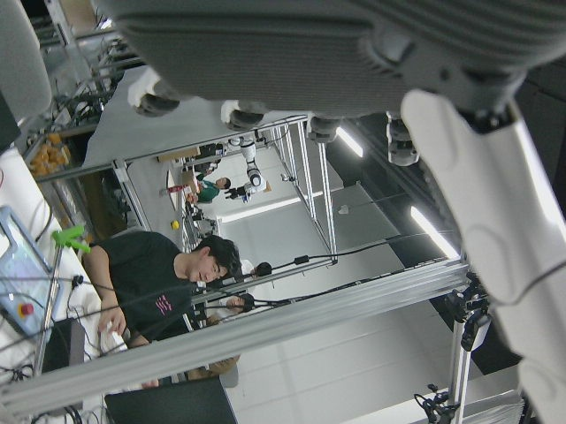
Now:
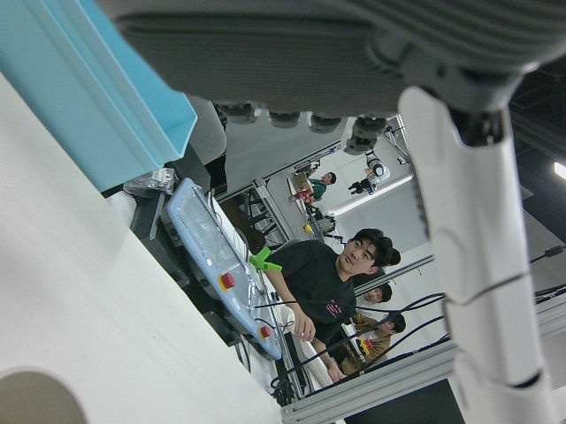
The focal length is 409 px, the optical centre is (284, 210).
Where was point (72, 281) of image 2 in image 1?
out of view
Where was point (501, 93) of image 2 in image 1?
on the gripper
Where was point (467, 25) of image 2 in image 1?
on the gripper
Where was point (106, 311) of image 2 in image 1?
out of view
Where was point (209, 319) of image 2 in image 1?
out of view
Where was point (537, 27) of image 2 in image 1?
on the gripper
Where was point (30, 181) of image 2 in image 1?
out of view
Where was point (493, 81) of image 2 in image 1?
on the gripper
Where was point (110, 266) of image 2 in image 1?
out of view
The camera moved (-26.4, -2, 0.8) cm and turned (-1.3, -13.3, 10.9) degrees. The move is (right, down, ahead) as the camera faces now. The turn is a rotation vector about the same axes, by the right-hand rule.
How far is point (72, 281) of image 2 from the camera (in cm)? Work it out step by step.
Match in image 1: out of view, so can't triangulate
Depth by eye ≈ 41.9 cm
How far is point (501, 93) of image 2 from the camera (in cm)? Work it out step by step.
Match in image 1: it moves with the camera, so can't triangulate
Depth by eye ≈ 7.0 cm
